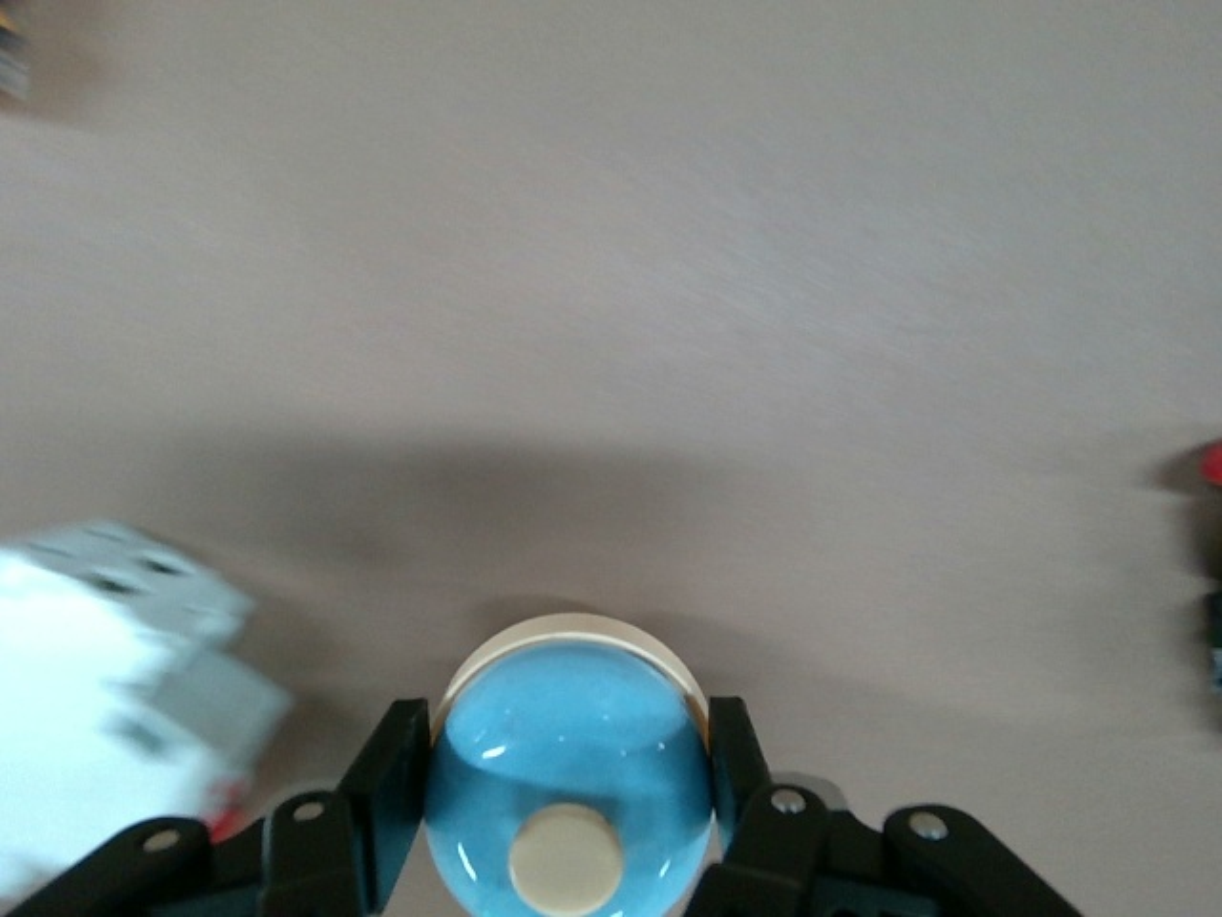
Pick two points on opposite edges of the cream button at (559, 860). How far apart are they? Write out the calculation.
Real span ≈ 1.9 cm
Edges: (510, 860), (623, 860)
Span in pixels = 623 - 510 = 113 px
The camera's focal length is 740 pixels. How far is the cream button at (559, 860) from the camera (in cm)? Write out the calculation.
Depth = focal length × real span / span in pixels = 740 × 1.9 / 113 = 12.4 cm
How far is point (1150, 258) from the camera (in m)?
0.178
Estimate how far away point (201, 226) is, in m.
0.184
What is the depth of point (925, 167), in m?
0.178
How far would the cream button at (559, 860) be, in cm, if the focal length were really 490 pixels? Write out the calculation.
Depth = focal length × real span / span in pixels = 490 × 1.9 / 113 = 8.2 cm
